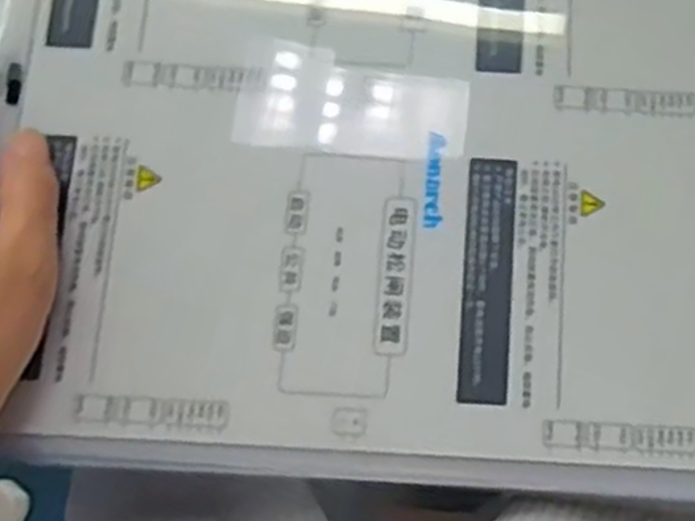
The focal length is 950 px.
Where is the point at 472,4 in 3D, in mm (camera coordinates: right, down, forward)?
(54, -110, 396)

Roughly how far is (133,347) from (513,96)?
181mm

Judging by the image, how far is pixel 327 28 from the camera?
40.3 centimetres

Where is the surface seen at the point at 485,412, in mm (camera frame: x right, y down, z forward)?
(55, 57, 376)

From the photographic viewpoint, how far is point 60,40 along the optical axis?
414 mm

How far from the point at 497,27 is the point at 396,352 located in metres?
0.14

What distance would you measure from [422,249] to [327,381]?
63mm

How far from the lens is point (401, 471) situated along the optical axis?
381 millimetres

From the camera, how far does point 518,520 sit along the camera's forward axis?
378 mm

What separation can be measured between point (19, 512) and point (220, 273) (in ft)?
0.35

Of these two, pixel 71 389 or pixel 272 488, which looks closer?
pixel 71 389

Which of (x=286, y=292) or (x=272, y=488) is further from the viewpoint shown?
(x=272, y=488)

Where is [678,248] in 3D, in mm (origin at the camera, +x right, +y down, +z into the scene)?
(134, -5, 374)

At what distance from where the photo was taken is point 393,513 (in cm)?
44.2

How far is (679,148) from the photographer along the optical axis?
1.238ft

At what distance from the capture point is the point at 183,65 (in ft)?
1.34

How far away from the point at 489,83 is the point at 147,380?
179 mm

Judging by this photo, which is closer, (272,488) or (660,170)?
(660,170)

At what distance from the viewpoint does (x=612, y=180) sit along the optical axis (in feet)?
1.25

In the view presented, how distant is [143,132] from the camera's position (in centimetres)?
40.6

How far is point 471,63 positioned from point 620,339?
0.422 ft
